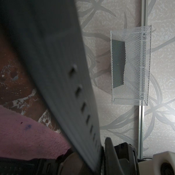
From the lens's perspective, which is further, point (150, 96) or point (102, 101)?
point (102, 101)

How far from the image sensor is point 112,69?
0.468 meters

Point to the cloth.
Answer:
[12, 133]

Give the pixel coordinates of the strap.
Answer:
(56,75)

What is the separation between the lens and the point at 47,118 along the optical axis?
1.173 ft

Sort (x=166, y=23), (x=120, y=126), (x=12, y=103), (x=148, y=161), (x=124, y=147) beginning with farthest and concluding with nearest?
(x=120, y=126) → (x=166, y=23) → (x=12, y=103) → (x=124, y=147) → (x=148, y=161)

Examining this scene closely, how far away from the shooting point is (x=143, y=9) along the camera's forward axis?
44.6cm

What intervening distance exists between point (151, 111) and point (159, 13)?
503mm

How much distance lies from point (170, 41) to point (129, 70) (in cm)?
25.1

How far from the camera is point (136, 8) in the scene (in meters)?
0.477

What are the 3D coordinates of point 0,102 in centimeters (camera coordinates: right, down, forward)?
(-17.6, 2.9, 23.1)

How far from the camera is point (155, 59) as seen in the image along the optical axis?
0.493 meters

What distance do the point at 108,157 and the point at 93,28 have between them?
62.3 cm

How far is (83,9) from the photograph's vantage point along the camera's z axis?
56.7 centimetres

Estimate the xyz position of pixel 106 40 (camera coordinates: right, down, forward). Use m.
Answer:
(0.113, -0.259, 0.559)

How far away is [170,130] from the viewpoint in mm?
539

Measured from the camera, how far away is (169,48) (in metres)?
0.462

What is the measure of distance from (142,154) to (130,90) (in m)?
0.428

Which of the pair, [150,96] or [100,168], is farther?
[150,96]
